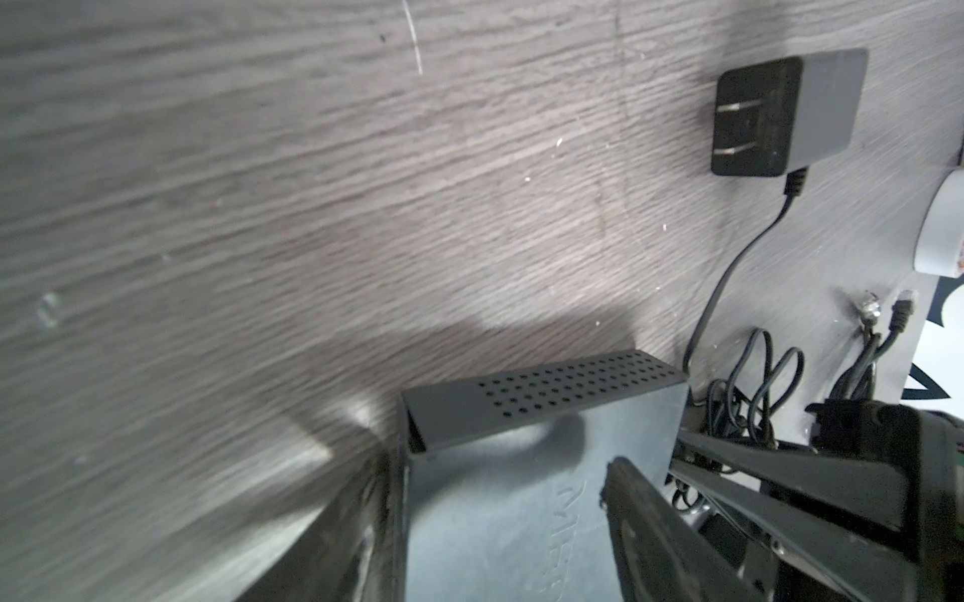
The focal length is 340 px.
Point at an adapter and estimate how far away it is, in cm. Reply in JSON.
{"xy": [785, 118], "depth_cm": 11.1}
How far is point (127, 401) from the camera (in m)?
0.066
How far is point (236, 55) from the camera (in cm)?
6.1
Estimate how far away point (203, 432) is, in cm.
7.3
